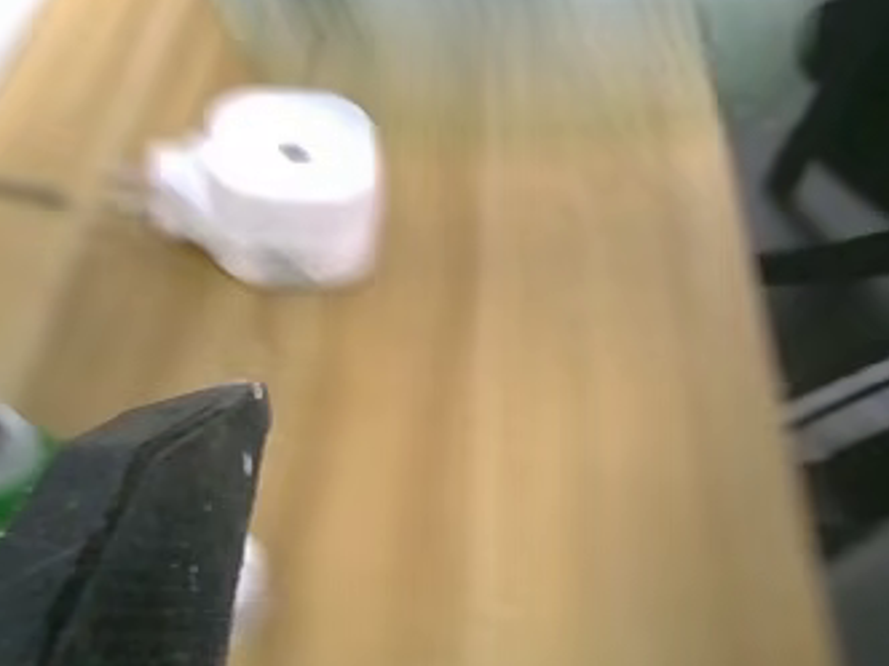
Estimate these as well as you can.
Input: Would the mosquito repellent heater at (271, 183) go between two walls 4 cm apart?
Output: No
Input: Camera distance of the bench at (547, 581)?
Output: 29.9 cm
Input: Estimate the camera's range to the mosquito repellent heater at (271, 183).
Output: 34.5 cm
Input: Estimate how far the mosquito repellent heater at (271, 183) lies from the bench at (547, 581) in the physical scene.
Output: 15.5 cm
